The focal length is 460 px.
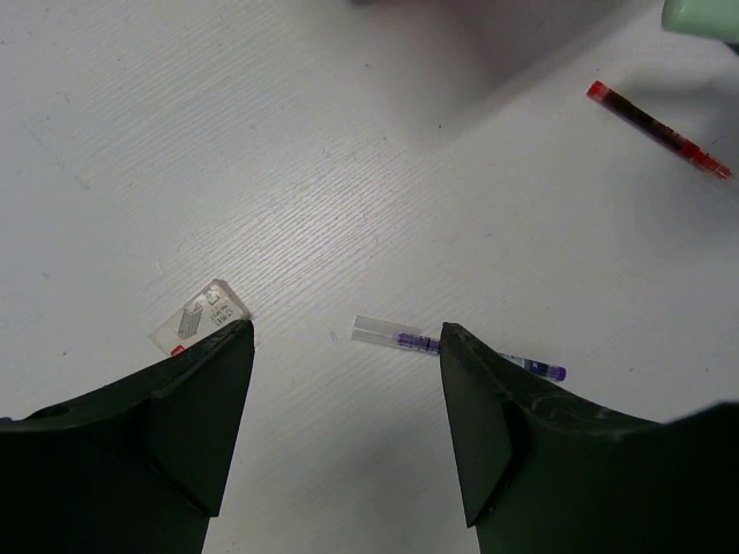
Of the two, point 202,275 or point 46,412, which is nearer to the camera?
point 46,412

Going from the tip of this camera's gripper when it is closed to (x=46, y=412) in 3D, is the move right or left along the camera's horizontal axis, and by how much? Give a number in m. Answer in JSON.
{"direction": "left", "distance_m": 0.048}

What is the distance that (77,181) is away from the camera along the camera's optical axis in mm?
300

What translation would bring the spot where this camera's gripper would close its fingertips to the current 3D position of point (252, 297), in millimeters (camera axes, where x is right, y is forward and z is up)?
(-66, 147, 6)

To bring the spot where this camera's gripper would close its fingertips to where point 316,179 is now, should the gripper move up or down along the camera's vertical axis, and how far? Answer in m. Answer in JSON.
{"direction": "up", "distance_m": 0.085}

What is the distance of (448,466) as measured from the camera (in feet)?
0.953

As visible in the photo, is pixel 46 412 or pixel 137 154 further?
pixel 137 154

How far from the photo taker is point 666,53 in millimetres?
325

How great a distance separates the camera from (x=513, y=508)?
78 mm

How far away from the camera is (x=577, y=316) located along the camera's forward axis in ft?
0.995

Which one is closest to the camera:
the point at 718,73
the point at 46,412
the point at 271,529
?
the point at 46,412

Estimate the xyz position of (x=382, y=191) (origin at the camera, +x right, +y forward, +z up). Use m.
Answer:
(0.015, 0.307, 0.061)

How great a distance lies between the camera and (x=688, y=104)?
321mm

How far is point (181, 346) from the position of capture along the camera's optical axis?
276mm

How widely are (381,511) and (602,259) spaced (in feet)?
0.731

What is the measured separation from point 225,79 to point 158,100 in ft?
0.157

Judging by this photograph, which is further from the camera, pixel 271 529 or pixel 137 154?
pixel 137 154

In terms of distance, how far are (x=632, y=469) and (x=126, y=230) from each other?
315mm

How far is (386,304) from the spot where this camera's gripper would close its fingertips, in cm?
15.2

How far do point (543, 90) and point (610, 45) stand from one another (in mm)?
62

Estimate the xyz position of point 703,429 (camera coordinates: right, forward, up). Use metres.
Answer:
(0.030, 0.039, -0.013)

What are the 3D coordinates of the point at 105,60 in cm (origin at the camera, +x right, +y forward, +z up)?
(-17.6, 30.8, 15.2)

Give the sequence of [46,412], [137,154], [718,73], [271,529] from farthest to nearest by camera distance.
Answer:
1. [718,73]
2. [137,154]
3. [271,529]
4. [46,412]

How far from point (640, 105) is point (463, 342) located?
11.75 inches

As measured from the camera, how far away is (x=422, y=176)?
309 millimetres

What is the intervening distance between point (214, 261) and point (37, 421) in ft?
0.779

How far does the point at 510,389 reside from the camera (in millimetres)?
89
